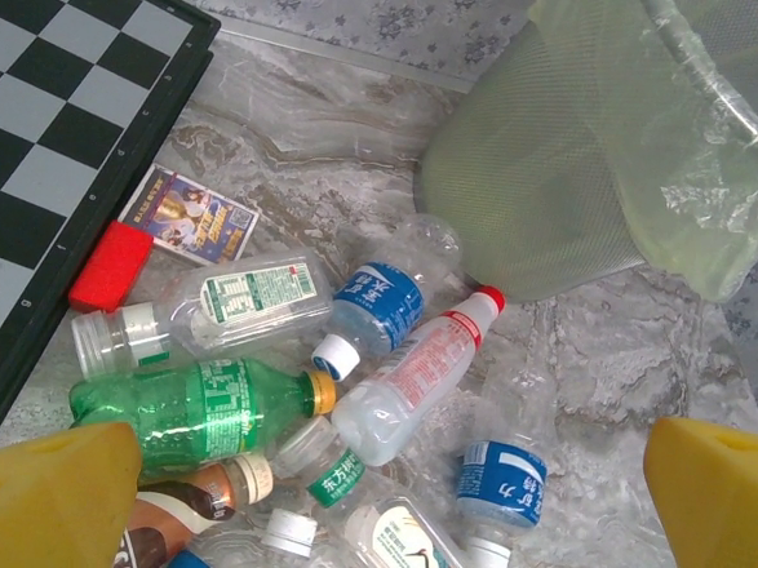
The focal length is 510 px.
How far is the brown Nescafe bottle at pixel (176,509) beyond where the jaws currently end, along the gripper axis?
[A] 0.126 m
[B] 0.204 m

[A] 0.126 m

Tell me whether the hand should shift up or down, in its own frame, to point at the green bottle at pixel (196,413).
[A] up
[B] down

[B] down

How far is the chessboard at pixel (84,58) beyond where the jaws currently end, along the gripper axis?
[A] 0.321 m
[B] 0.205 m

[A] 0.321 m

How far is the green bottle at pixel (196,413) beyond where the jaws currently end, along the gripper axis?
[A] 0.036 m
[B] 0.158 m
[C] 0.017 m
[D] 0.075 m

[B] 0.158 m

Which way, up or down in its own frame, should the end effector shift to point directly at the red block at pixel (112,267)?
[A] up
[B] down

[B] down

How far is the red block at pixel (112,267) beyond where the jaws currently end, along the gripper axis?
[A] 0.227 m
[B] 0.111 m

[A] 0.227 m

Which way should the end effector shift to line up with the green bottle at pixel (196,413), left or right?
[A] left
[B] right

[A] left

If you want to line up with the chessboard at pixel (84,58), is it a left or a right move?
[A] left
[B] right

[A] left

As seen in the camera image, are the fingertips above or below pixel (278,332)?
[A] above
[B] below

[B] below

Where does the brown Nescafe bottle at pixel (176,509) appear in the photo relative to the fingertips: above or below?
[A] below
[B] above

[A] below

